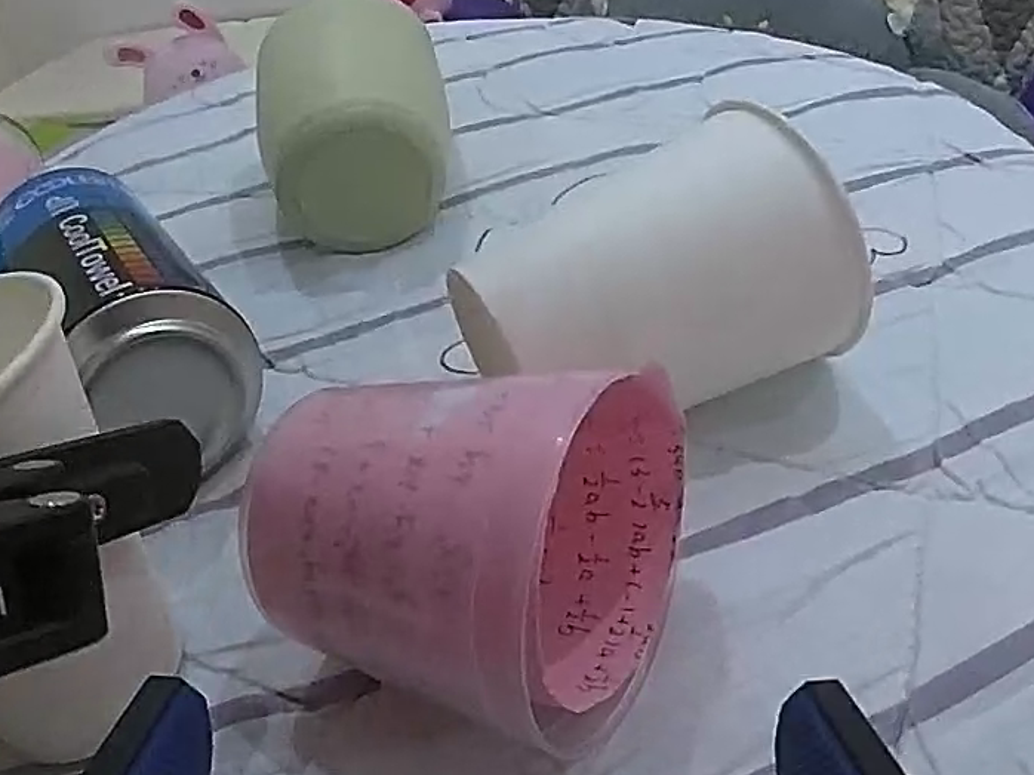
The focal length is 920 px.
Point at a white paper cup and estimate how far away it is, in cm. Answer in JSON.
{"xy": [714, 260], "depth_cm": 19.7}
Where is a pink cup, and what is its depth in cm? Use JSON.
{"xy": [476, 541], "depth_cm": 14.0}
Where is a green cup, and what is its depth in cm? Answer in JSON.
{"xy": [353, 100], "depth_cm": 28.6}
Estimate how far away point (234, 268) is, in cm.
32.2
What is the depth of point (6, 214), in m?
0.256
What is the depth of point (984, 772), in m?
0.145
